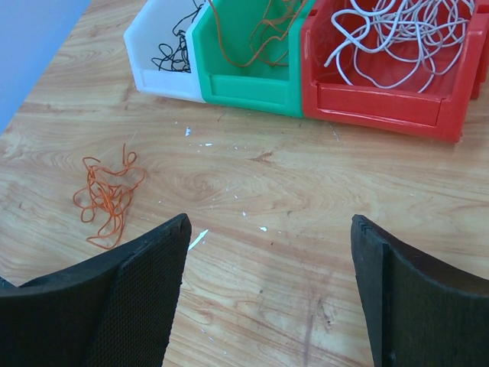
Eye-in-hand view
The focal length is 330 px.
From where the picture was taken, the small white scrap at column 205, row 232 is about 11.9 in away.
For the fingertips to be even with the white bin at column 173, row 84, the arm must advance 9.2 in.
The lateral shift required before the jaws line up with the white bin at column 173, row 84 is 4.6 in left.
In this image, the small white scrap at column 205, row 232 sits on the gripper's left.
